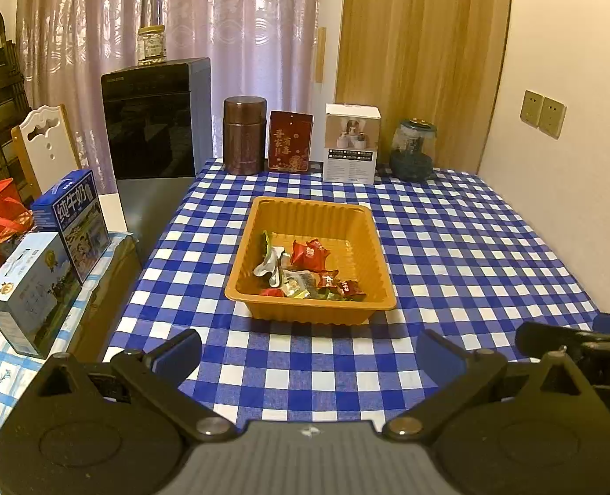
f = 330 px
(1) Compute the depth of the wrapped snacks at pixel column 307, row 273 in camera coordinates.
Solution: Approx. 51.3 centimeters
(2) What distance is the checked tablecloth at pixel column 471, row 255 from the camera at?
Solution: Approx. 60.9 centimeters
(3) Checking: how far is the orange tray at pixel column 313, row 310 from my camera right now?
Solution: Approx. 41.9 centimeters
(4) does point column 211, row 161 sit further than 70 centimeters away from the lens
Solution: Yep
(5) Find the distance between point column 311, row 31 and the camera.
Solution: Approx. 141.1 centimeters
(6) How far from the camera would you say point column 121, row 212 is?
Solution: Approx. 120.3 centimeters
